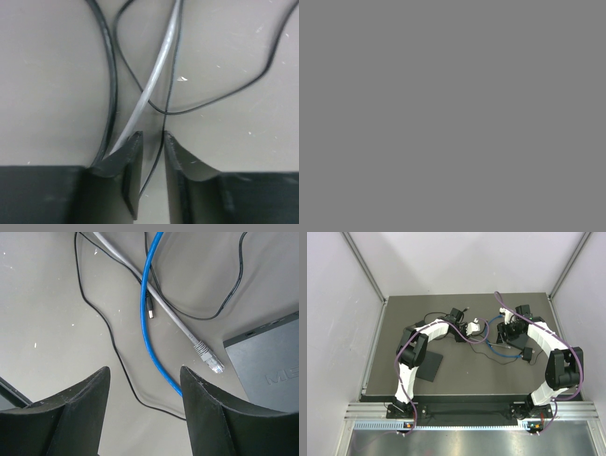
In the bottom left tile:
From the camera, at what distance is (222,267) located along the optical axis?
0.192 m

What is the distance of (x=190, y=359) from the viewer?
231mm

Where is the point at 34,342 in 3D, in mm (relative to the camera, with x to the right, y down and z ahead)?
(-192, -5, 303)

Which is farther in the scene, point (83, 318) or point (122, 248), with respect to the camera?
point (83, 318)

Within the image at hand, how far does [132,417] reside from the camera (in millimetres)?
285

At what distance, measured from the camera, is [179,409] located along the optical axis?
0.255m

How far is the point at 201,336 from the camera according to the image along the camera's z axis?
0.219 metres

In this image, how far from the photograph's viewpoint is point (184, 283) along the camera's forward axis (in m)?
0.208

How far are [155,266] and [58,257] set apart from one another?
0.138 meters

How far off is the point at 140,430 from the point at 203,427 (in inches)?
8.83

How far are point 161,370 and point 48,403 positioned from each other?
17.7 centimetres

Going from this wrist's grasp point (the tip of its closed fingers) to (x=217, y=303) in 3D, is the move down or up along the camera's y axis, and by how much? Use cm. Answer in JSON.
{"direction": "up", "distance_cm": 6.7}

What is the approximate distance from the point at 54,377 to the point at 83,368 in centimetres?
6.6

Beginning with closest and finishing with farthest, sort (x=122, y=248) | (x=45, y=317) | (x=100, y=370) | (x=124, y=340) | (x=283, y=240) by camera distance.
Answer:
1. (x=100, y=370)
2. (x=283, y=240)
3. (x=122, y=248)
4. (x=124, y=340)
5. (x=45, y=317)

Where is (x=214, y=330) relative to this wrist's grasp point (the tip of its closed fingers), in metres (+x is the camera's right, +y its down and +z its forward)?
(0.079, -0.038, 0.063)

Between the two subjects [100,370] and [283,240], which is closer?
[100,370]

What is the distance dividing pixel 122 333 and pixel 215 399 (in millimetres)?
185

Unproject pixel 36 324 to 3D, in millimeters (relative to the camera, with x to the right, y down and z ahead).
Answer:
(-181, -34, 290)

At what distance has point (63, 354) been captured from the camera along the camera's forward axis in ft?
0.954

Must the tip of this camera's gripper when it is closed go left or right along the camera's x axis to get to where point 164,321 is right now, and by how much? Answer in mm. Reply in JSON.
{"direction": "right", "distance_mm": 22}

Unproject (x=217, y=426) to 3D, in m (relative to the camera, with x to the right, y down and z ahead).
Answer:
(0.026, 0.032, 0.071)

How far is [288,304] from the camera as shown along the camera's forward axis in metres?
0.184

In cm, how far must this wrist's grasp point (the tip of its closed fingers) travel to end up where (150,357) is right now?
9.8

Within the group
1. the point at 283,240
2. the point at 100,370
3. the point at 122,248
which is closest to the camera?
the point at 100,370

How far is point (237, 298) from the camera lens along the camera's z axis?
196 millimetres

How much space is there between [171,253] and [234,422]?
7.61 inches

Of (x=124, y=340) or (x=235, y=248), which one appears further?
(x=124, y=340)
